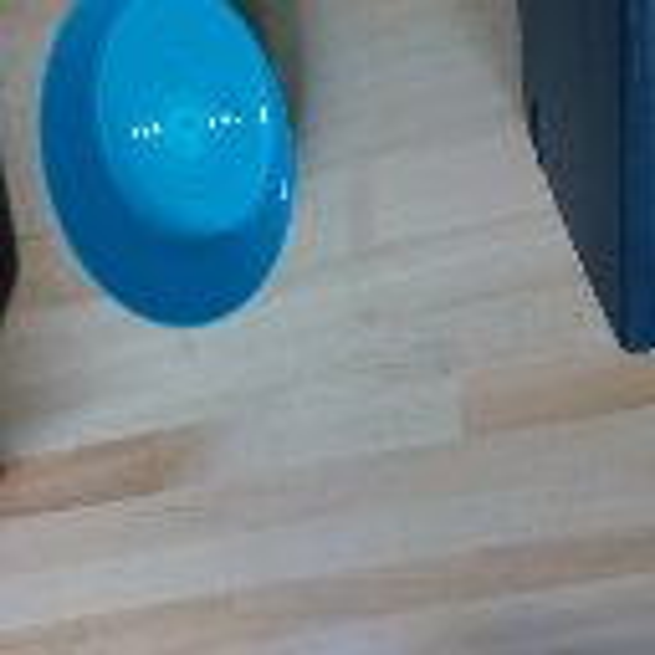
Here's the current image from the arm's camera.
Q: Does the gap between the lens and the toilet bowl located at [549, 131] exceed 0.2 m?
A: No toilet bowl in view, so I can't say.
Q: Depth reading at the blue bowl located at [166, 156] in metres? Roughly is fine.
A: 0.34 m
